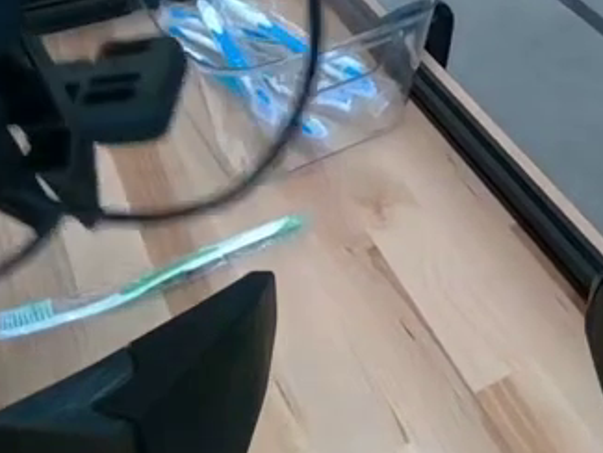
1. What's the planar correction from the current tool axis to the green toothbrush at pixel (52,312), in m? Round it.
left 0.20 m, down 0.13 m
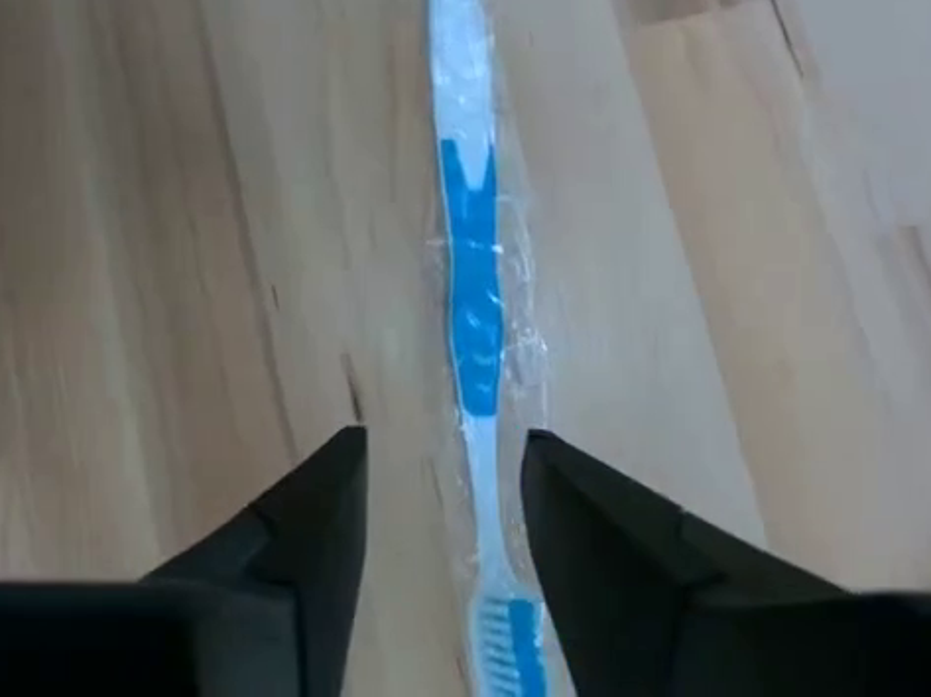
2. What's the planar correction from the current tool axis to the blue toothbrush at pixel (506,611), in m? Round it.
right 0.02 m, down 0.05 m
